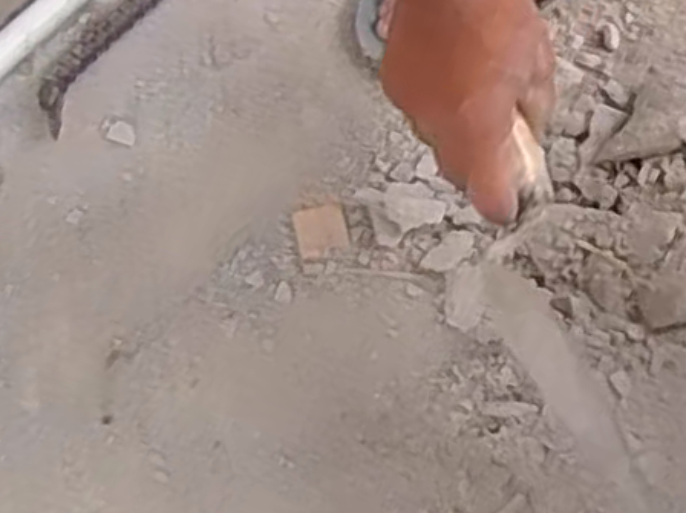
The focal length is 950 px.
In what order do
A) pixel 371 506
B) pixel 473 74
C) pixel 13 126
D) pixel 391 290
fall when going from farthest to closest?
pixel 13 126
pixel 391 290
pixel 371 506
pixel 473 74

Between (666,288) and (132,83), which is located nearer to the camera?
(666,288)

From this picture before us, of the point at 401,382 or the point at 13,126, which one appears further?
the point at 13,126

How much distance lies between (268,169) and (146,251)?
0.341 ft

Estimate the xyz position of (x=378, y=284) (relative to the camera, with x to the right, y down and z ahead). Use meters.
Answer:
(0.024, 0.018, 0.641)

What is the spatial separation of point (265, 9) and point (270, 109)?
9.5 centimetres

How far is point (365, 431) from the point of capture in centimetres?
60.3

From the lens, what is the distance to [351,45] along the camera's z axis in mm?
726

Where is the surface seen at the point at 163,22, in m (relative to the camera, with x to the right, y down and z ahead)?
(-0.141, -0.183, 0.739)

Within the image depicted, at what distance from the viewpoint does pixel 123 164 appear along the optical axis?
27.06 inches

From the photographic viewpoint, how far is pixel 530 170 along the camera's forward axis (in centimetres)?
52.2

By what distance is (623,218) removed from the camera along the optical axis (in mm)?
625

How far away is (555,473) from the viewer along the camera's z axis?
0.568 metres

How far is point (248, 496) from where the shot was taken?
1.933 ft

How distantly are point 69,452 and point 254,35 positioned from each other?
0.338 meters

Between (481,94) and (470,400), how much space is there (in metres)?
0.204

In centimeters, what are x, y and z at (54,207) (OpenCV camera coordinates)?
(-20.6, -3.5, 67.5)

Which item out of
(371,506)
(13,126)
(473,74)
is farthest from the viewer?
(13,126)

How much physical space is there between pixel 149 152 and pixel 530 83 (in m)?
0.308

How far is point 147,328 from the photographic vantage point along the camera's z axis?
2.078 feet

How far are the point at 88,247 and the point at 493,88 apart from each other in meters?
0.319

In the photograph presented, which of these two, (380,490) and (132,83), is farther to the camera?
(132,83)

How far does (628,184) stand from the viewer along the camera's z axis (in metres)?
0.637
